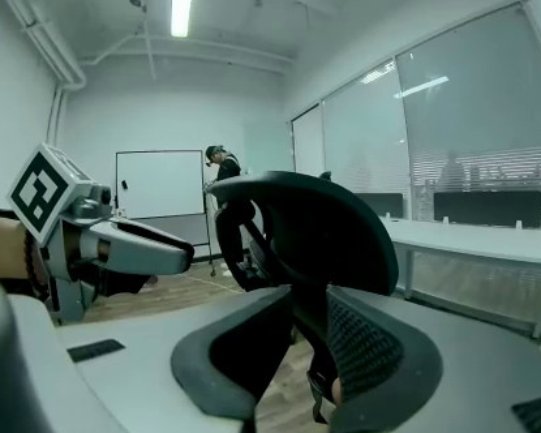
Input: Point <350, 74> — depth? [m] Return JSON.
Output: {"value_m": 1.86}
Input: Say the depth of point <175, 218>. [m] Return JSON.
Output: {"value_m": 2.93}
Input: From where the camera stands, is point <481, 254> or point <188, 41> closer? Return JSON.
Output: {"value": "point <481, 254>"}
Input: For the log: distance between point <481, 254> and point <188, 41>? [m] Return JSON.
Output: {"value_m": 4.05}
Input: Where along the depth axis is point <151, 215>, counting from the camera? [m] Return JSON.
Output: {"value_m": 2.85}
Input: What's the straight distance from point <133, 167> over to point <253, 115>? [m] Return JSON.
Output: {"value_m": 2.14}
